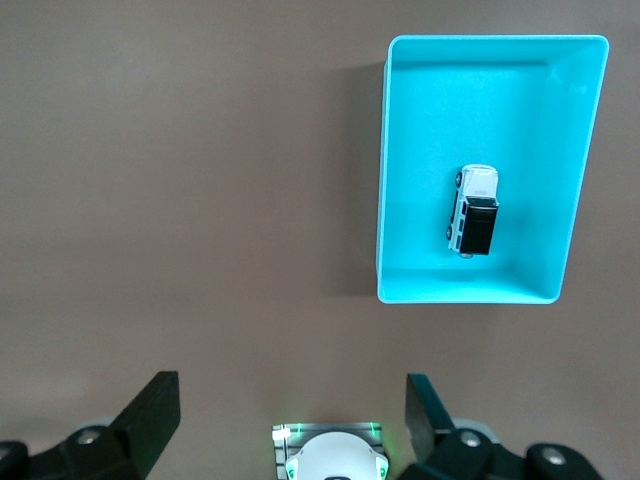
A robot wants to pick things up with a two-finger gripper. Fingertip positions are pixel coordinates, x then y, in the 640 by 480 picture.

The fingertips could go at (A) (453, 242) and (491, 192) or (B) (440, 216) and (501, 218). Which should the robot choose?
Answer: B

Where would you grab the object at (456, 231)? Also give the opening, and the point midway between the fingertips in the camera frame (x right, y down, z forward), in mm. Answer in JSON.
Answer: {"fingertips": [[445, 221], [501, 200]], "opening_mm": 84, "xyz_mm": [217, -44, 554]}

